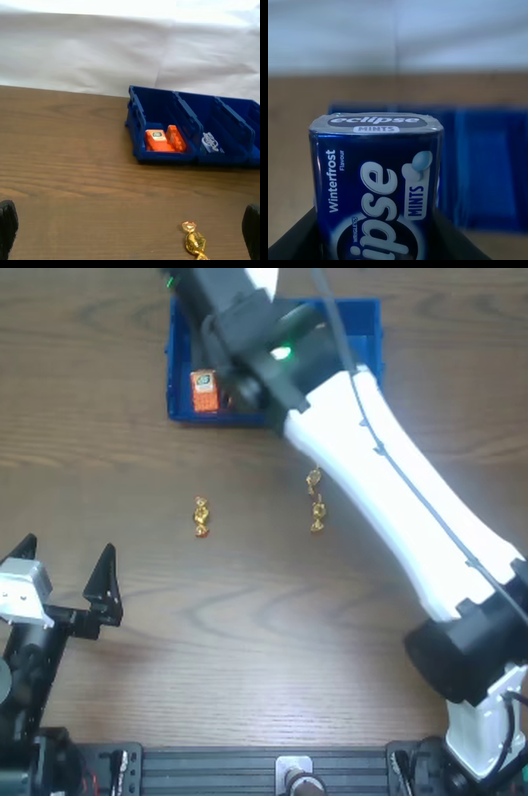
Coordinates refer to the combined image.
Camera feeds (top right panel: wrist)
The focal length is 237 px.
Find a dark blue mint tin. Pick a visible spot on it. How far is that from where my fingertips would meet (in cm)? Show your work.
Where the fingertips would meet: at (381, 205), depth ≈ 9.9 cm
Dark blue mint tin: at (378, 183), depth ≈ 6.8 cm
Ahead = object depth − fingertip depth = 6.8 − 9.9 = -3.1 cm
Right of the fingertips ≈ -0.1 cm
Down from the fingertips ≈ -1.6 cm
Straight-line distance = √(ahead² + right² + down²) = √((-3.1)² + (-0.1)² + (-1.6)²) = 3.5 cm
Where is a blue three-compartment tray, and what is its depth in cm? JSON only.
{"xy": [497, 166], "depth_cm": 38.1}
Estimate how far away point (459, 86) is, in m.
0.451
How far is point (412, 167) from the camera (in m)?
0.067
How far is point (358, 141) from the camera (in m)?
0.065
